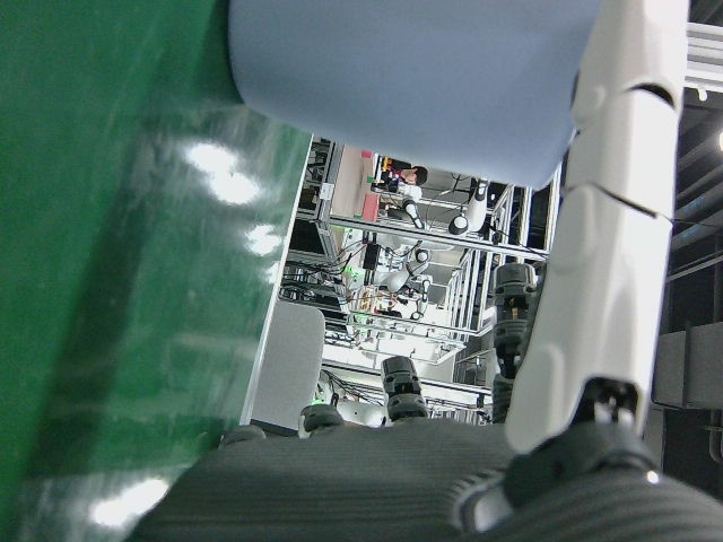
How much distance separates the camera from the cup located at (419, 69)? The depth is 154 millimetres.
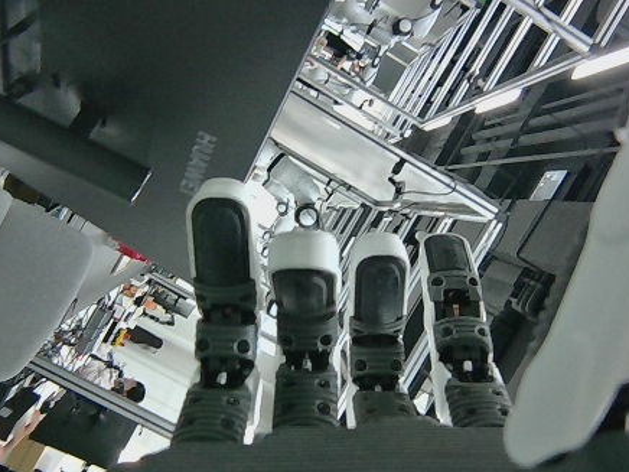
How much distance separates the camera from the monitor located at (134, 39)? The depth is 582 millimetres.
